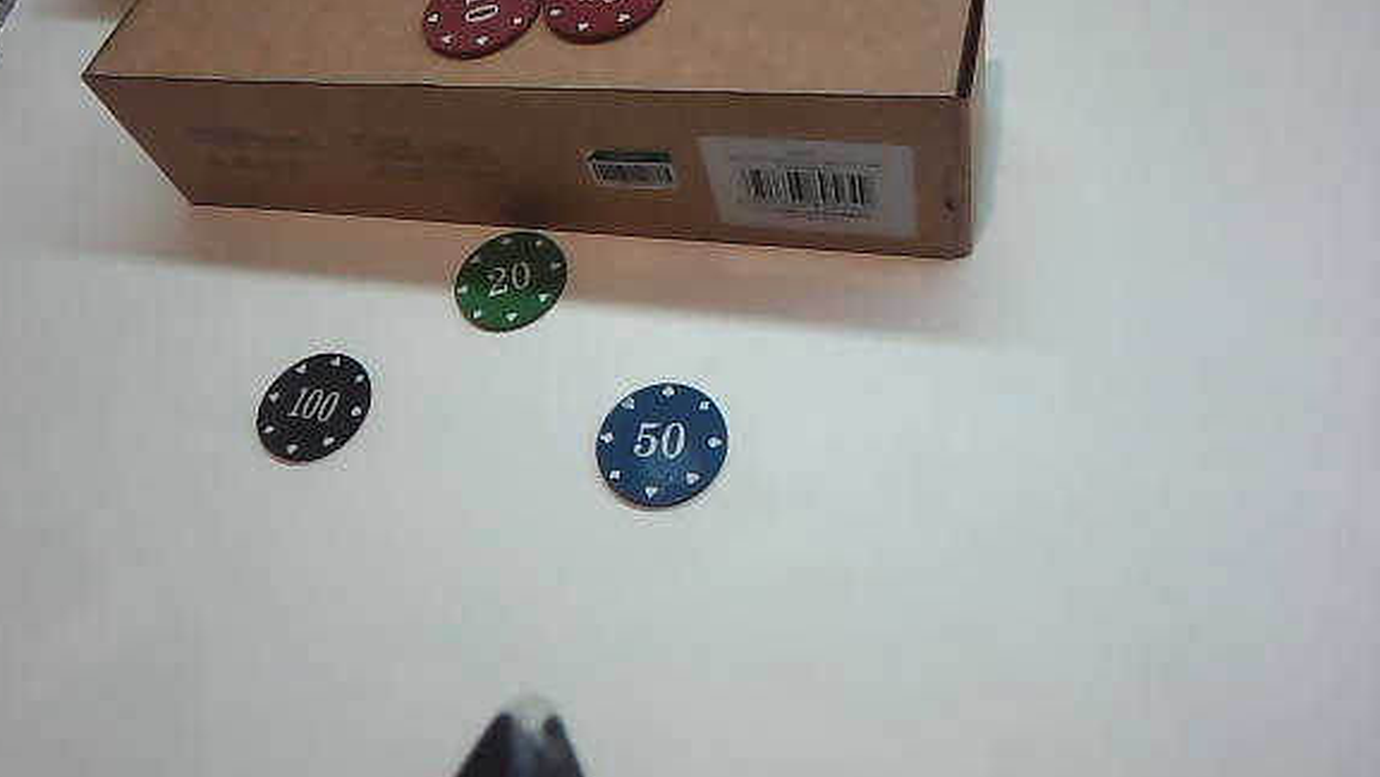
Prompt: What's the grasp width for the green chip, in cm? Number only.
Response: 3.9

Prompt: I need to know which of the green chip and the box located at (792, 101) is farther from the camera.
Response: green chip

